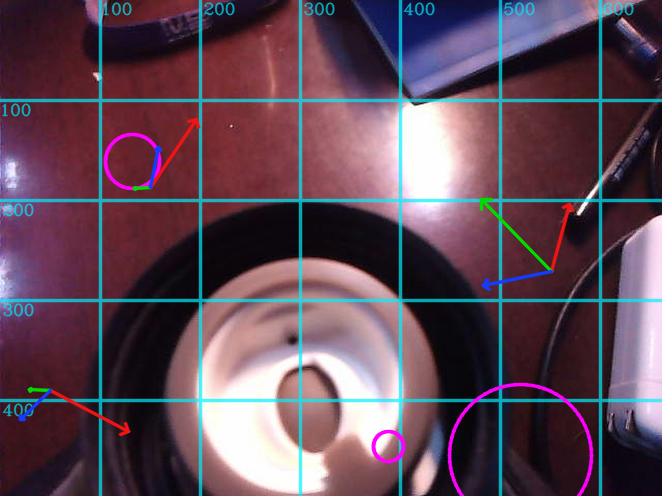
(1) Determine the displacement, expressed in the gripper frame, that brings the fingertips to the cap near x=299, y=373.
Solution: right by 0.3 cm, up by 2.6 cm and back by 0.9 cm
